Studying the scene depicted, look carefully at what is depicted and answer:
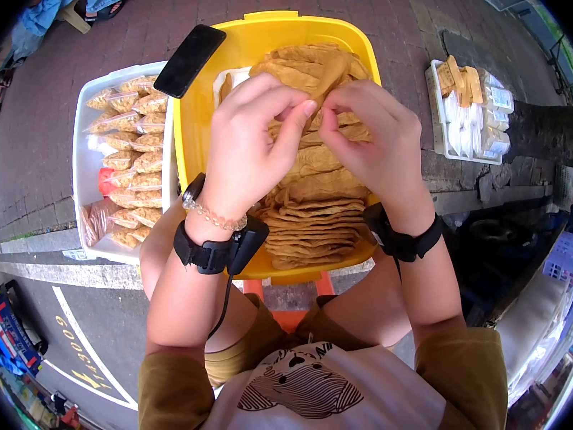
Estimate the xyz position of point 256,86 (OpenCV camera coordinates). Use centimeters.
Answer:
(-2.3, -9.7, 14.4)

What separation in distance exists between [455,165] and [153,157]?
1.106 m

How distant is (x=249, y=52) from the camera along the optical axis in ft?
1.517

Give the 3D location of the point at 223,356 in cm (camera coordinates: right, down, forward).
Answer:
(-11.0, 24.3, 31.1)

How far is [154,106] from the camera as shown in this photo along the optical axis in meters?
0.481

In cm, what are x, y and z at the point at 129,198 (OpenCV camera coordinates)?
(-47.3, -5.3, 53.9)

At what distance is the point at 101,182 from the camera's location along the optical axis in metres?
0.575

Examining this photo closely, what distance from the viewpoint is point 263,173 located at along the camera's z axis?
0.162 meters

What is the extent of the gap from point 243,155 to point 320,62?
415 millimetres

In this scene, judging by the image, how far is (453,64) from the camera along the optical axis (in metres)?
0.458

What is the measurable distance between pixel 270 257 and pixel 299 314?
0.207m

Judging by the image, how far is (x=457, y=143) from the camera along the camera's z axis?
0.569 meters

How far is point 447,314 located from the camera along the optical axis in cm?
20.5

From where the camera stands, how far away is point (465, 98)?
0.505 m

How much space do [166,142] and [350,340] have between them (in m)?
0.609

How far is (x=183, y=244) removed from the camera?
179mm

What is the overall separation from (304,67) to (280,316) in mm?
630

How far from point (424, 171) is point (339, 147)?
748 millimetres
